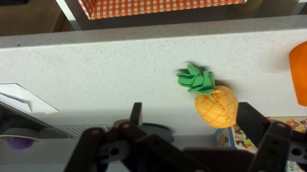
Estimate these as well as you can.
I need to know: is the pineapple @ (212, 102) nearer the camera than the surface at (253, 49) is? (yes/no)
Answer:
no
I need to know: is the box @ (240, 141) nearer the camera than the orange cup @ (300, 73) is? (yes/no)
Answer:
no
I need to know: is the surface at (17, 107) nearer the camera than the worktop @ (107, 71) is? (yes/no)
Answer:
no
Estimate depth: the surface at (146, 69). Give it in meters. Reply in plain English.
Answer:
From the viewpoint of this photo, the surface at (146, 69) is 0.318 m away.
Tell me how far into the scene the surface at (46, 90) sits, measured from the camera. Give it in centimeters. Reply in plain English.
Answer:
Relative to the camera, the surface at (46, 90) sits at a depth of 38.5 cm.
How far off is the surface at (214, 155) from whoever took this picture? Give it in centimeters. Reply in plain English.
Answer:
Measured from the camera, the surface at (214, 155) is 9.1 cm away.
